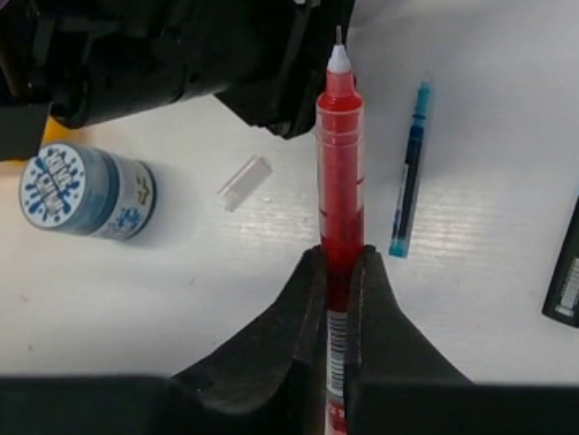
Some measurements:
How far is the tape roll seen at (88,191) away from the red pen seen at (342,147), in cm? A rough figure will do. 35 cm
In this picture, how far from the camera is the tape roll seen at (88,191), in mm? 442 mm
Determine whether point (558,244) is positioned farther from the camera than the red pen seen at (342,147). Yes
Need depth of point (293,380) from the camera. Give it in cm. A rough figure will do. 8 cm
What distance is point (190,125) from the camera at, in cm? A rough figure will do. 49 cm
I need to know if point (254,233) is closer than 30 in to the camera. Yes
